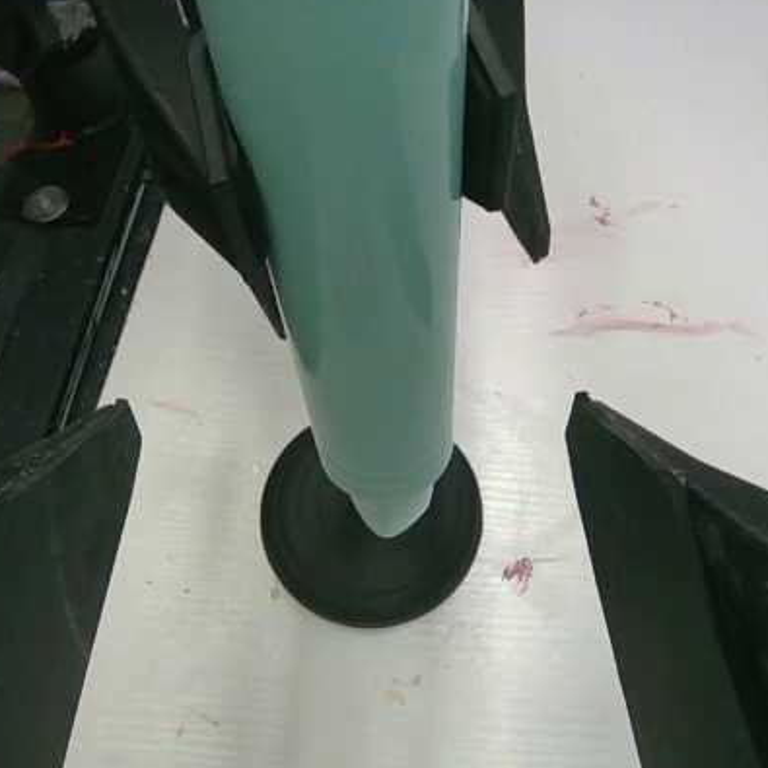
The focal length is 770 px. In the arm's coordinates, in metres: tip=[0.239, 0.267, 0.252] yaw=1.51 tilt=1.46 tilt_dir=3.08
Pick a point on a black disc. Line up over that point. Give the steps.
Black disc: pixel (358, 578)
Spot straight below the gripper: (375, 652)
Error right in the picture ≈ -0.008 m
Error up in the picture ≈ 0.032 m
Picture right, in the arm's axes = (cos(yaw), sin(yaw)) = (cos(1.51), sin(1.51)) = (0.061, 0.998)
Picture up, in the arm's axes = (-sin(yaw), cos(yaw)) = (-0.998, 0.061)
Move = error right × picture right + error up × picture up = -0.008 × (0.061, 0.998) + 0.032 × (-0.998, 0.061) = (-0.032, -0.006) m
Target = tip + move = (0.239, 0.267) + (-0.032, -0.006) = (0.207, 0.261) m
Distance to move = √((-0.032)² + (-0.006)²) = 0.033 m
Lined up before the move (within 0.02 m)? 0.033 ≥ 0.02, so no
